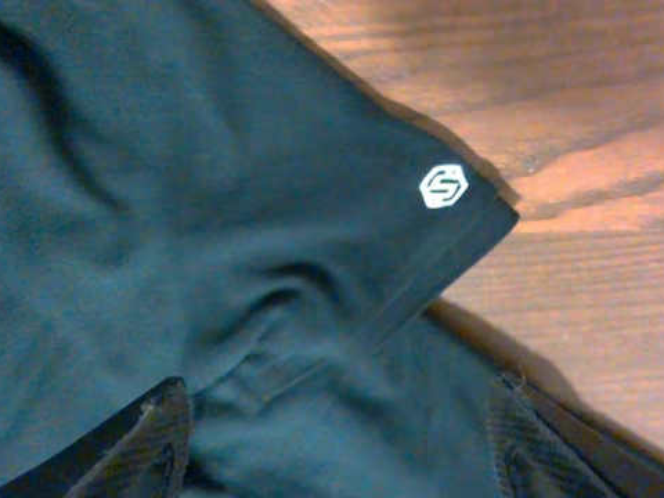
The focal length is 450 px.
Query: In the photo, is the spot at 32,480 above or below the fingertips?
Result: below
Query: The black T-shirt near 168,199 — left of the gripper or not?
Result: yes
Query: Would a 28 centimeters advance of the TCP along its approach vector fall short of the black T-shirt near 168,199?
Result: no
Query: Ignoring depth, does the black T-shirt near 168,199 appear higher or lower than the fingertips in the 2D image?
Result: higher
